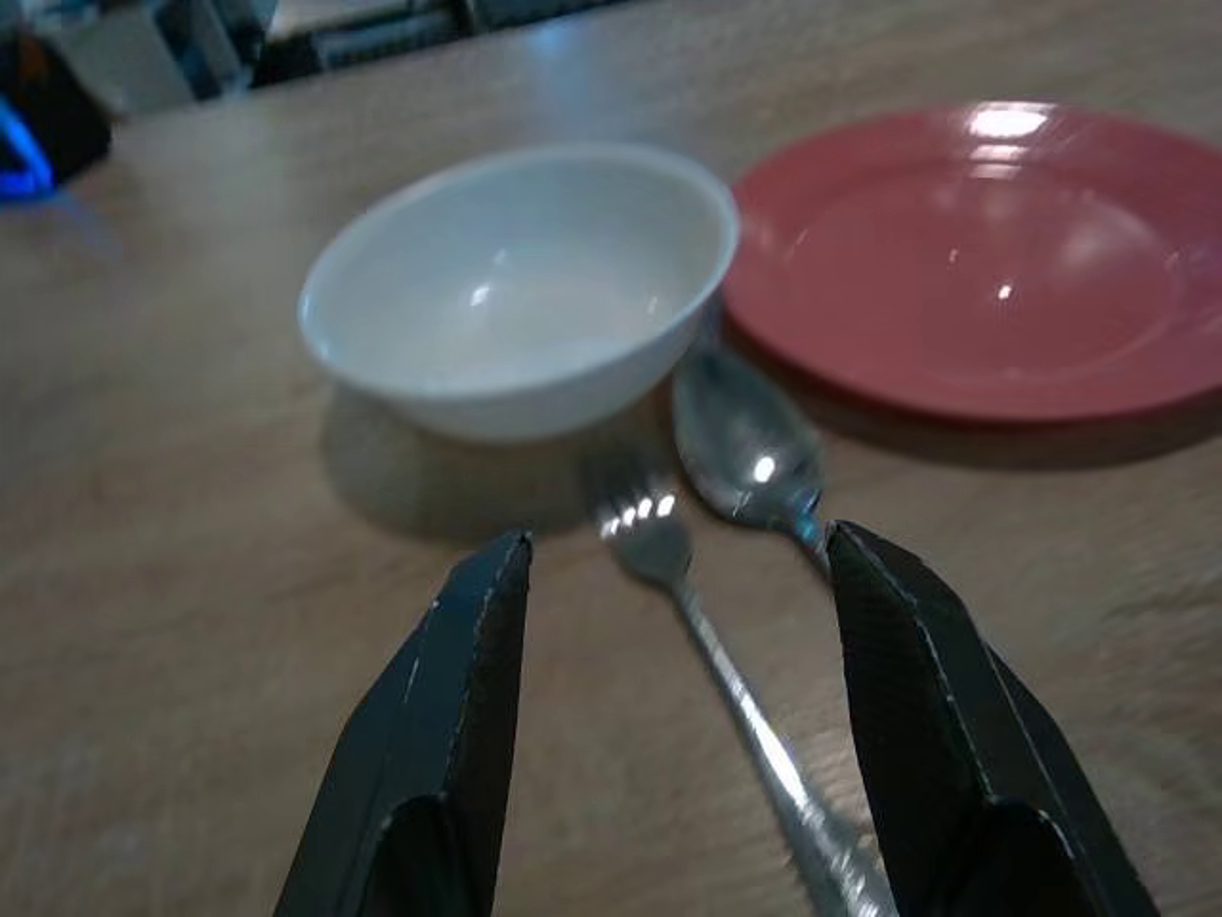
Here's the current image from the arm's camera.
(1) Give me the range from the camera to the pink plate at x=936, y=281. Round it.
Solution: It's about 12 inches away.
(2) Please tell me how long the spoon at x=749, y=447 is. Round it.
Solution: Estimated 3 inches.
(3) For the fork at x=846, y=887 and the spoon at x=749, y=447, which is farther from the camera?
Solution: That's the spoon.
(4) Judging from the image, how far is the pink plate at x=936, y=281 from the fork at x=846, y=887? Round it.
Solution: approx 9 inches
